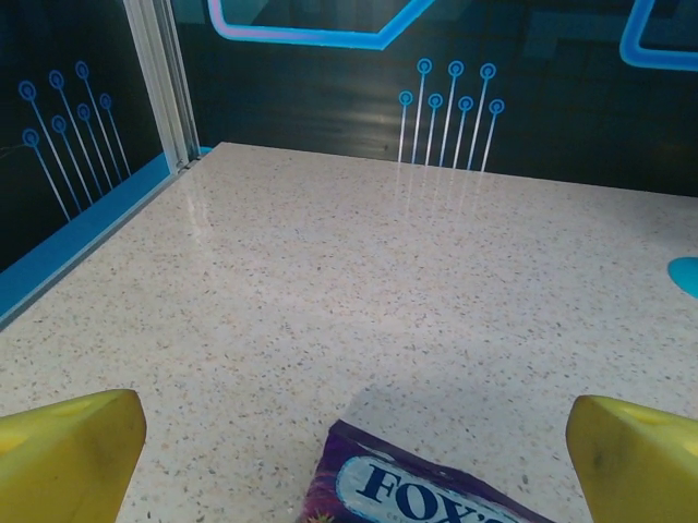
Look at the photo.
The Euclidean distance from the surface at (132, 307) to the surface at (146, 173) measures 29.9 cm.
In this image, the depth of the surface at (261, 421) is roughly 27.5 cm.
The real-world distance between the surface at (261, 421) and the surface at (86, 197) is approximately 37.4 cm.
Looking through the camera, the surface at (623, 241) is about 44.0 cm away.
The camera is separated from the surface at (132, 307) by 35.4 cm.
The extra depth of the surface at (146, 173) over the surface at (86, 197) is 9.6 cm.
